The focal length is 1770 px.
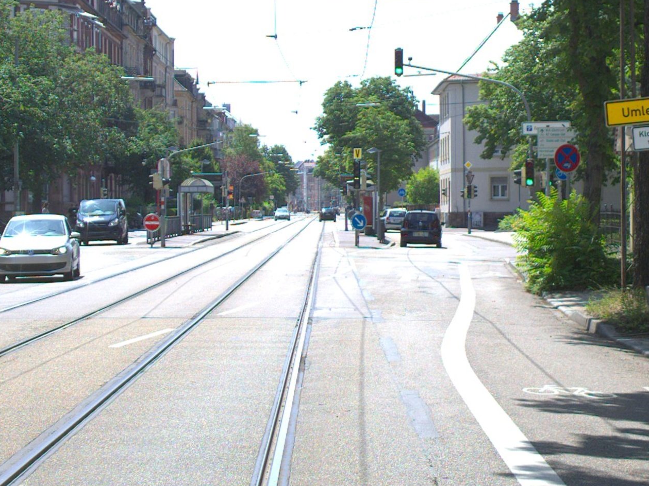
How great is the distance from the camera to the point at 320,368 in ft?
54.3

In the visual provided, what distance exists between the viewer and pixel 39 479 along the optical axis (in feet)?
31.9

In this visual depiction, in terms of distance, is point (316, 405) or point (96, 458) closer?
point (96, 458)

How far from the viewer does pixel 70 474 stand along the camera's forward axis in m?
9.89

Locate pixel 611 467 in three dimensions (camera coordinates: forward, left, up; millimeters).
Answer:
(10533, -1707, -1332)

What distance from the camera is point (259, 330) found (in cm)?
2111

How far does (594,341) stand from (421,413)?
863 cm

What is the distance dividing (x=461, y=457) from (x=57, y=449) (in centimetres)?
248

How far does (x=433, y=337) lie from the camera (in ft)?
66.3

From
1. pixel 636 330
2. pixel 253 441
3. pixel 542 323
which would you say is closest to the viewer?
pixel 253 441

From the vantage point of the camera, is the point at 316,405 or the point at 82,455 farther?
the point at 316,405

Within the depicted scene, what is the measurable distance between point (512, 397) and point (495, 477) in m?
4.31

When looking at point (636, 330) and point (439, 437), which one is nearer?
point (439, 437)

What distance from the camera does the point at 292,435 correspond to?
11614 mm

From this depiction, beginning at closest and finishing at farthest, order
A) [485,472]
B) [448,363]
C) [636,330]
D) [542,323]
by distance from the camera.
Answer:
1. [485,472]
2. [448,363]
3. [636,330]
4. [542,323]

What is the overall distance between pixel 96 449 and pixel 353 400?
322cm

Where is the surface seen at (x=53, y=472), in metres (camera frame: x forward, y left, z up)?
(9.88, 1.51, -1.27)

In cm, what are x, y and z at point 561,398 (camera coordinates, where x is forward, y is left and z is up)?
(1431, -192, -126)

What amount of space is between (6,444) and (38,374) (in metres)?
4.51

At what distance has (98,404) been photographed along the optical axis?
43.7 feet

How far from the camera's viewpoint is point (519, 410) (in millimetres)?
13361

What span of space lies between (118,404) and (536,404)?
10.7 feet

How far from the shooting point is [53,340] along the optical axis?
772 inches
